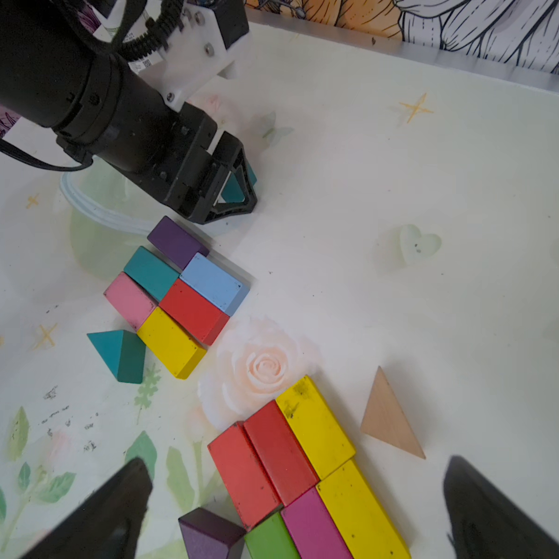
Centering the tool tip on the purple brick at pixel [171, 239] calls for a sideways translation of 121 mm to the left.
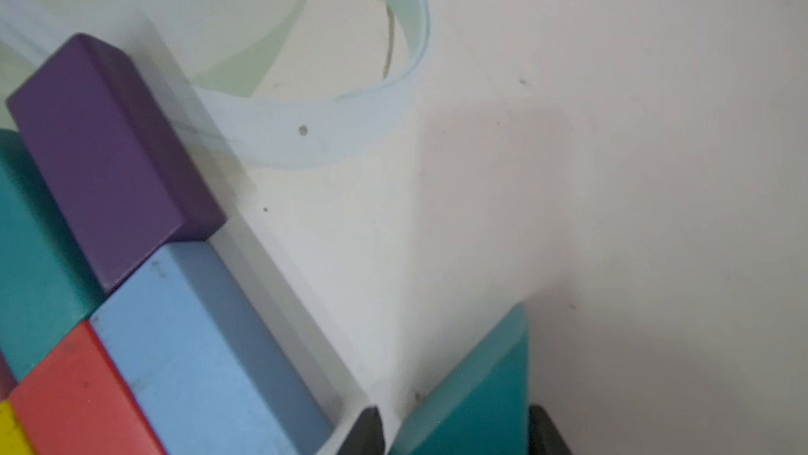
Centering the tool tip on the purple brick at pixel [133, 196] calls for a sideways translation of 81 mm to the left.
